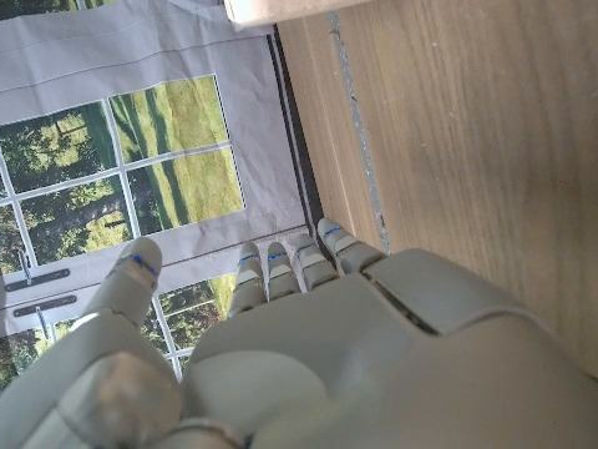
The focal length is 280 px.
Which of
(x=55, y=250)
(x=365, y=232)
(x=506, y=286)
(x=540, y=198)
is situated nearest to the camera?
(x=540, y=198)

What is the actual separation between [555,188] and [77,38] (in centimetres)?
65.0

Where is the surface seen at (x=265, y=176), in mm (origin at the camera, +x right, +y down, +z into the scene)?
(-64, -82, 523)

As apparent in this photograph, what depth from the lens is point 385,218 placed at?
27.6 centimetres

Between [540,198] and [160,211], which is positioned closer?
[540,198]

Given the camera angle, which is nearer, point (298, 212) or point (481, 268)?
point (481, 268)

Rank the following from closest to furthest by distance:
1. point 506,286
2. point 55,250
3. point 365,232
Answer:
point 506,286 < point 365,232 < point 55,250

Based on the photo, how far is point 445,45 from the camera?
15.0cm

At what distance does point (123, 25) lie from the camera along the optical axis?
0.46 m

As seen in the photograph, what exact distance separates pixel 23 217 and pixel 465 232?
0.65m

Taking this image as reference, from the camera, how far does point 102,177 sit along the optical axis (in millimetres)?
461

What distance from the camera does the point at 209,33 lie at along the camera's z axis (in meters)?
0.49

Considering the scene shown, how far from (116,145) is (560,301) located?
1.857 feet

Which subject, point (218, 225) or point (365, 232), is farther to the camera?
point (218, 225)

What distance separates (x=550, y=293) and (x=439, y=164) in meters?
0.08

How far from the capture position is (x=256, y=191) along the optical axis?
0.52 metres

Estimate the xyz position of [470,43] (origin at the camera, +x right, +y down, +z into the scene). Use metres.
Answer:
(0.076, -0.075, 0.135)

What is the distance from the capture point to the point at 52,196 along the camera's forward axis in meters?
0.45

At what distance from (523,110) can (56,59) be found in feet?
2.09

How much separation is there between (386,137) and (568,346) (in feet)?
0.52

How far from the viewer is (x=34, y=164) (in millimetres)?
447

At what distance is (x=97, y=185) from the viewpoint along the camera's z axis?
461 millimetres

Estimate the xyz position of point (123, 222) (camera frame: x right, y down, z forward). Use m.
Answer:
(-0.309, -0.003, 0.464)
